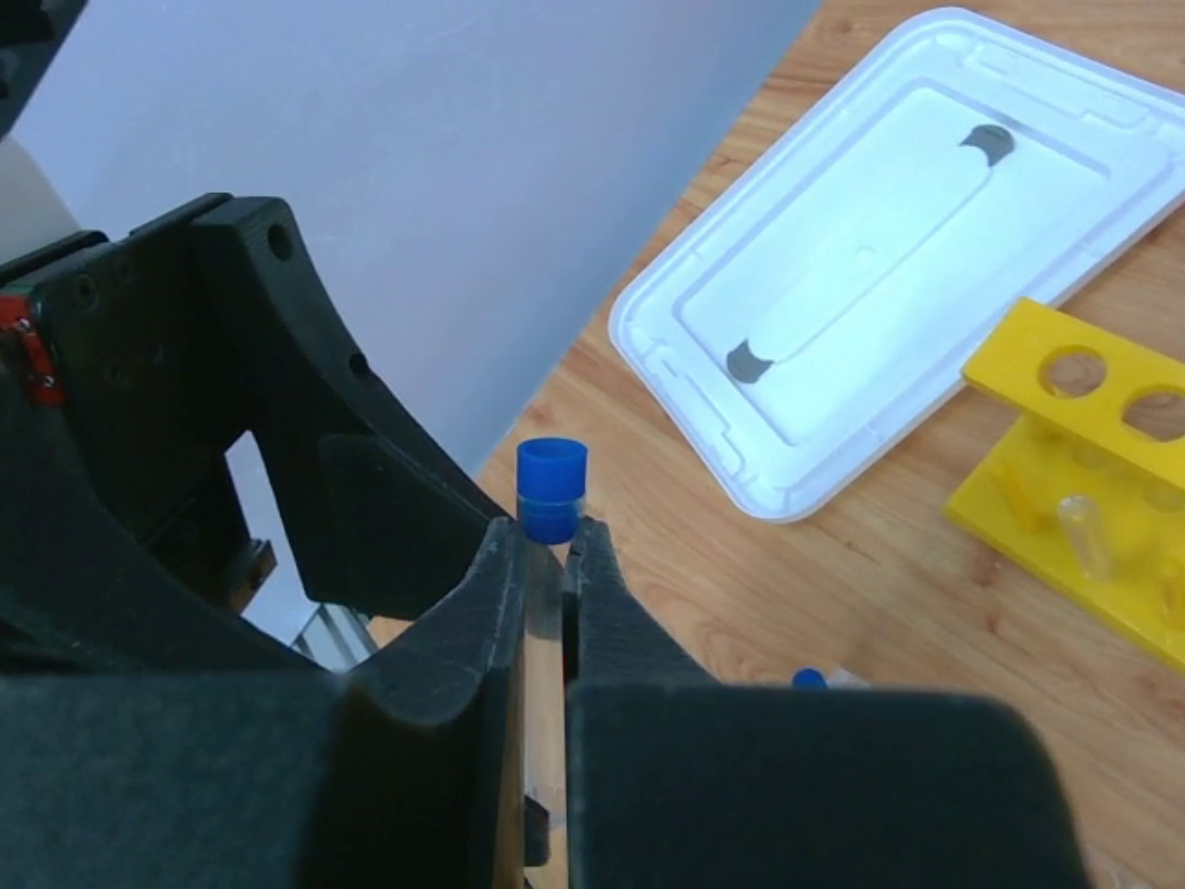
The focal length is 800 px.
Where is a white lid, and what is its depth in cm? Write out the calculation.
Position in the image: (991, 158)
Edge pixels: (676, 420), (1098, 65)
Size in the image = sqrt((1098 - 676)**2 + (420 - 65)**2) = 551 px
Actual size ~ 29.8 cm
Depth = focal length * actual size / size in the image = 800 * 29.8 / 551 = 43.3 cm
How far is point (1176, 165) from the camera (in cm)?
37.6
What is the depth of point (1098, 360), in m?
0.290
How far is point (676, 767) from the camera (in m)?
0.031
